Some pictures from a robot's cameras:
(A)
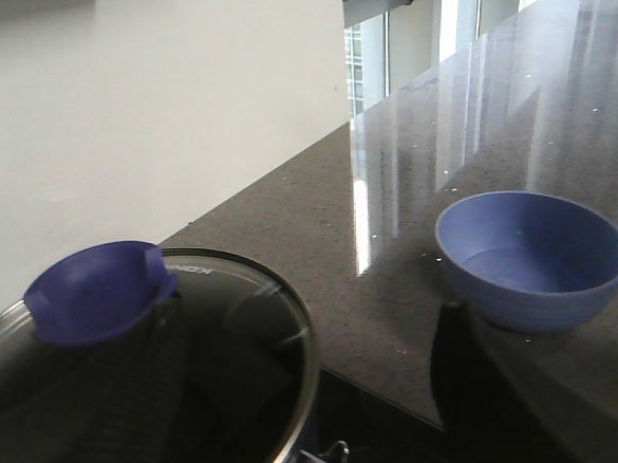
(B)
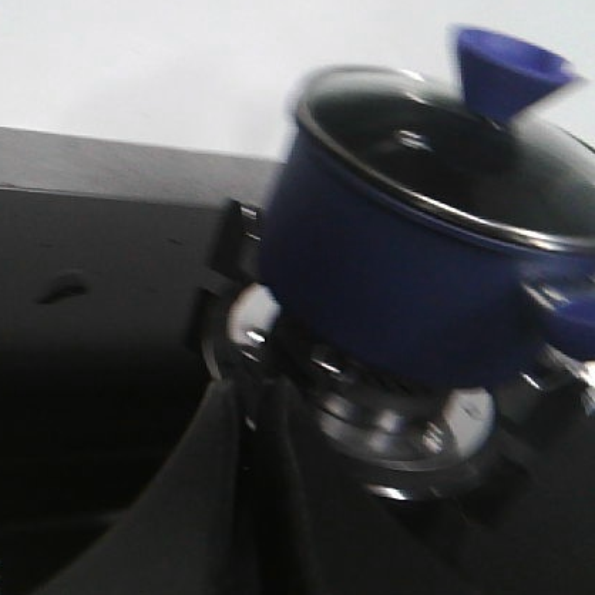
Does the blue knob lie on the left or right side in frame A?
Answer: Left.
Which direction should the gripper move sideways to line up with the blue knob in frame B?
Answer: Right.
